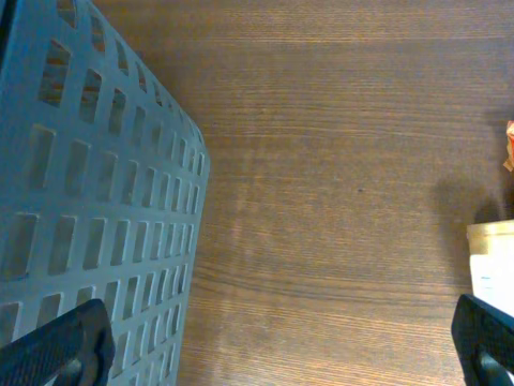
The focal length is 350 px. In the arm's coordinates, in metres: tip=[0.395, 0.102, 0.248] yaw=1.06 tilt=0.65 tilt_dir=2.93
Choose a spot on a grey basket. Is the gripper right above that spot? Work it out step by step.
Grey basket: at (58, 183)
Going straight down, the gripper lands at: (338, 269)
Gap right in the image ≈ -0.111 m
Gap up in the image ≈ 0.046 m
Image right, in the arm's axes = (cos(yaw), sin(yaw)) = (cos(1.06), sin(1.06)) = (0.489, 0.872)
Image up, in the arm's axes = (-sin(yaw), cos(yaw)) = (-0.872, 0.489)
Move = gap right · image right + gap up · image up = -0.111 · (0.489, 0.872) + 0.046 · (-0.872, 0.489) = (-0.094, -0.074) m
New position = tip + move = (0.395, 0.102) + (-0.094, -0.074) = (0.301, 0.028) m
Distance to move = √((-0.094)² + (-0.074)²) = 0.120 m
Lined up (within 0.02 m)? 0.120 ≥ 0.02, so no
